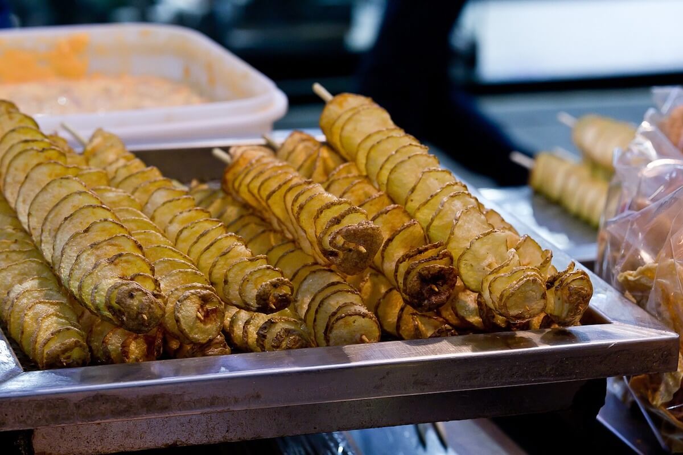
To pick up the golden fried potato slice at column 98, row 255, how wide is it across (centimetres)? Round it.
=> Around 5 cm
